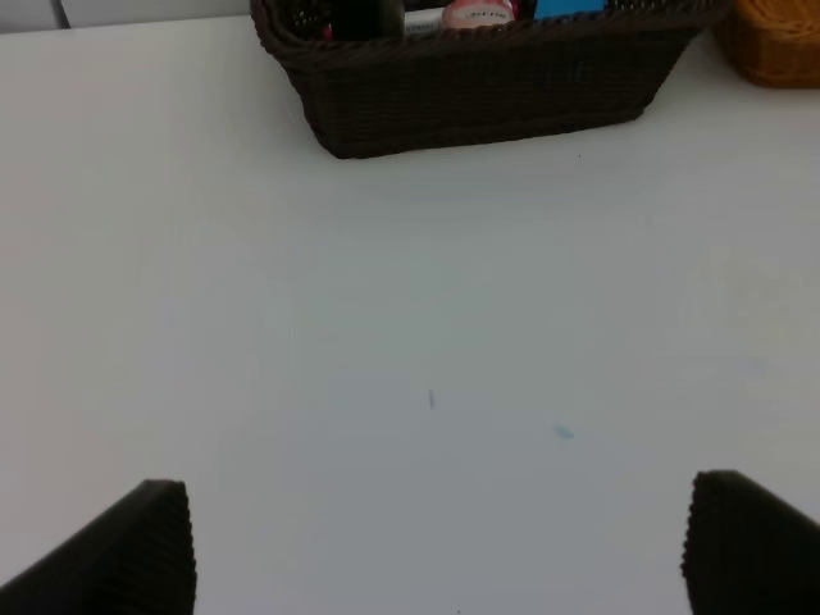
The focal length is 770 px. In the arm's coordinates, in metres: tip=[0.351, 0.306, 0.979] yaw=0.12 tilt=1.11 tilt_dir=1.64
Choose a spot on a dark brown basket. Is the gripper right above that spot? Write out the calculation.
Dark brown basket: at (519, 80)
Spot straight below the gripper: below the picture
Offset right in the picture ≈ 0.077 m
Offset up in the picture ≈ 0.364 m
Picture right, in the arm's axes = (cos(yaw), sin(yaw)) = (cos(0.12), sin(0.12)) = (0.993, 0.120)
Picture up, in the arm's axes = (-sin(yaw), cos(yaw)) = (-0.120, 0.993)
Move = offset right · picture right + offset up · picture up = 0.077 · (0.993, 0.120) + 0.364 · (-0.120, 0.993) = (0.033, 0.371) m
New position = tip + move = (0.351, 0.306) + (0.033, 0.371) = (0.384, 0.677) m
Distance to move = √(0.033² + 0.371²) = 0.372 m
Lined up (within 0.02 m)? 0.372 ≥ 0.02, so no
